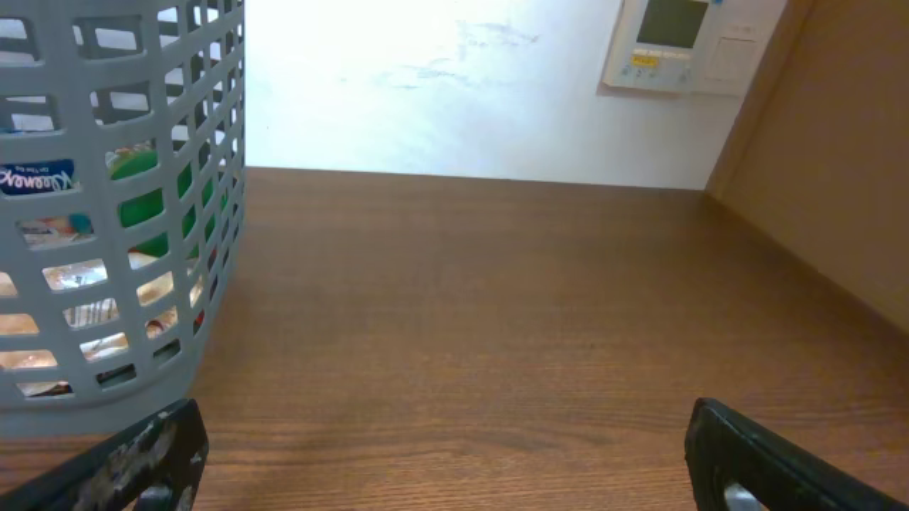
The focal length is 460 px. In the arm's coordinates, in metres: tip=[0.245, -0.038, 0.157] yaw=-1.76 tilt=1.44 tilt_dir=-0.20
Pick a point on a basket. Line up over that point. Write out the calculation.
Basket: pixel (121, 68)
Going straight down, the gripper lands: below the image
Gap right in the image ≈ -0.127 m
Gap up in the image ≈ 0.114 m
Image right, in the arm's axes = (cos(yaw), sin(yaw)) = (cos(-1.76), sin(-1.76)) = (-0.188, -0.982)
Image up, in the arm's axes = (-sin(yaw), cos(yaw)) = (0.982, -0.188)
Move = gap right · image right + gap up · image up = -0.127 · (-0.188, -0.982) + 0.114 · (0.982, -0.188) = (0.136, 0.103) m
New position = tip + move = (0.245, -0.038) + (0.136, 0.103) = (0.381, 0.065) m
Length of the move = √(0.136² + 0.103²) = 0.171 m
Already lined up (within 0.02 m)? 0.171 ≥ 0.02, so no
